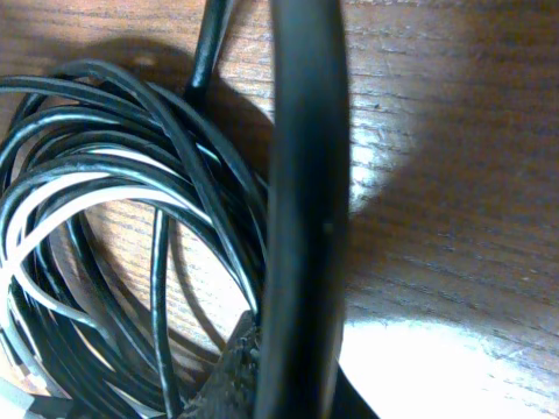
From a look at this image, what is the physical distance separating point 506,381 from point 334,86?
72 mm

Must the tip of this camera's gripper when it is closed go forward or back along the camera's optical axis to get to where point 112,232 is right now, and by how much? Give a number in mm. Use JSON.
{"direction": "forward", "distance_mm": 25}

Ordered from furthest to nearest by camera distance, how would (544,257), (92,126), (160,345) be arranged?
1. (160,345)
2. (92,126)
3. (544,257)

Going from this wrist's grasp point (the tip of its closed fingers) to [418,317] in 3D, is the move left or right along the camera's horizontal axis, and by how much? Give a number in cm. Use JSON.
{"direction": "right", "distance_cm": 3.5}

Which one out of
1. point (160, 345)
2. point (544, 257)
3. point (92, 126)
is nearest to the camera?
point (544, 257)

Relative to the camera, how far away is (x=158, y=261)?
0.355 feet

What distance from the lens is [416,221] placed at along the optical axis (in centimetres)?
7.8

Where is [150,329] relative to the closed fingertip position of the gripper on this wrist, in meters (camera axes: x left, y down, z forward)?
(0.042, 0.008, 0.037)

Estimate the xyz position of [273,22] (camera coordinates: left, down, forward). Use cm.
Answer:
(0.1, -3.7, 7.4)

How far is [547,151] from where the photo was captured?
6.4 cm

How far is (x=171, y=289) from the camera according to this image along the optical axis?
119 mm

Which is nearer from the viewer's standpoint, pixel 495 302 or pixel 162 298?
pixel 495 302

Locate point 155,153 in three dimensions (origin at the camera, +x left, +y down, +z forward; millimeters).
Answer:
(29, -13, 86)

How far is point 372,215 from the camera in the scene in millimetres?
81

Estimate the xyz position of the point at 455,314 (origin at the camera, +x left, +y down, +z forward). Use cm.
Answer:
(-3.8, 2.3, 8.2)

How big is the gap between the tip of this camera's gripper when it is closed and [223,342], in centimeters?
2.9

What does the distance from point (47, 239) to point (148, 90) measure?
0.078m

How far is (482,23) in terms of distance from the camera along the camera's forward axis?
0.061 meters

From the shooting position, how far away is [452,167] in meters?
0.071

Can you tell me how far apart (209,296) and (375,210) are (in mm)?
59

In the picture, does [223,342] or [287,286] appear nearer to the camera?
[287,286]

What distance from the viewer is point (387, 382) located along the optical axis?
0.097 meters

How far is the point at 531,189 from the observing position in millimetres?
67

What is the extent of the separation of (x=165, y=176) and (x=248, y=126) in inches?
0.87

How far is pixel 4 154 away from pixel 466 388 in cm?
14.0

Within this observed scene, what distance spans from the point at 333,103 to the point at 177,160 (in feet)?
0.120

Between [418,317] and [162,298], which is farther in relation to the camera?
[162,298]
